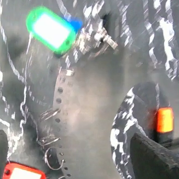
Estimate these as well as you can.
> Identify whichever of point 176,29 and the red key @ 23,175 lies farther from the camera.
point 176,29
> Give the 3D distance separating the red key @ 23,175 and point 153,109.
21.3 cm
> Report the depth value at point 40,150.
25.1 cm
> Report the depth value at point 90,144.
29.1 cm
